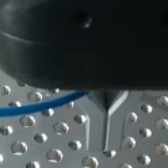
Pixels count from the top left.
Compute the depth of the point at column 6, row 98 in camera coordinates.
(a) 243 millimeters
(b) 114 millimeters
a
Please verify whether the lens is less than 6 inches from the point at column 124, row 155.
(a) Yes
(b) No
b
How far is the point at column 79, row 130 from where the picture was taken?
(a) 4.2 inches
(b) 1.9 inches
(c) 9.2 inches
c
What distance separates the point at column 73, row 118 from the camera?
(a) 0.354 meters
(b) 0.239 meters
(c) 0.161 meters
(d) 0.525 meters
b
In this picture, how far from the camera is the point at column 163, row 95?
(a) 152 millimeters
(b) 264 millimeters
b
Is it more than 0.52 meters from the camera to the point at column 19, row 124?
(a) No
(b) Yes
a
